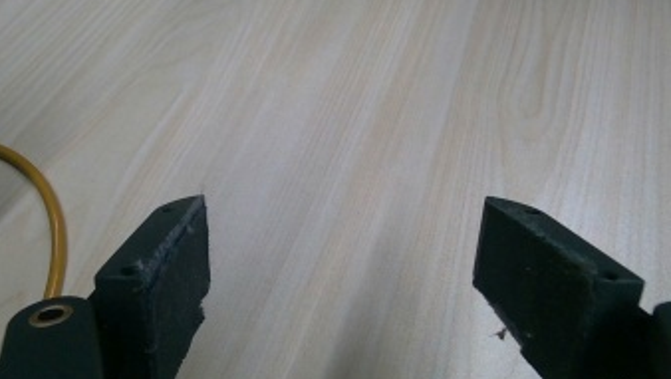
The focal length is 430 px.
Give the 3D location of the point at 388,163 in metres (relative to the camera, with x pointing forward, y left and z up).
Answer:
(0.183, -0.022, 0.011)

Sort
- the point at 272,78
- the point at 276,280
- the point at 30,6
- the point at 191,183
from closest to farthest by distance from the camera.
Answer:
the point at 276,280
the point at 191,183
the point at 272,78
the point at 30,6

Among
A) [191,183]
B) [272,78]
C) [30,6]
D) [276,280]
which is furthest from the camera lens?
[30,6]

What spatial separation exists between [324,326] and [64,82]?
177mm

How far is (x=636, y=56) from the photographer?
0.718 feet

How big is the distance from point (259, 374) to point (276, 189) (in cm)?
7.1

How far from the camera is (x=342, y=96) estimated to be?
0.203 m

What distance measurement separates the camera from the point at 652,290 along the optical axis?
15.7 cm

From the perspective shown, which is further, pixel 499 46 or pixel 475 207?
pixel 499 46

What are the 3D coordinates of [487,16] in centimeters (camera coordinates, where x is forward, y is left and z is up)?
(23.3, -7.9, 9.1)

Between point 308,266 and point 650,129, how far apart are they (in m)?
0.160

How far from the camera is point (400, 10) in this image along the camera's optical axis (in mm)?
235

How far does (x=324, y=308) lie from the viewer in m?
0.150

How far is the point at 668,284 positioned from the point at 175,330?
0.552 feet

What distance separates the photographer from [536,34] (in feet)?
0.742

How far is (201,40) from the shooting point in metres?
0.222

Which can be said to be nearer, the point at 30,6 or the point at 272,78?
the point at 272,78

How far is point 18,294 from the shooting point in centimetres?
15.0

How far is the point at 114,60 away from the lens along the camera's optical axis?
21.5 centimetres

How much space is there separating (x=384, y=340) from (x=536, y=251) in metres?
0.075

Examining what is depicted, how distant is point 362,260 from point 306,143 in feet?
0.192

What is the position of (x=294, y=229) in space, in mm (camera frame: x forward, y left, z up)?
(167, 16, -15)

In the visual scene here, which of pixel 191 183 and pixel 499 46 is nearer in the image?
pixel 191 183
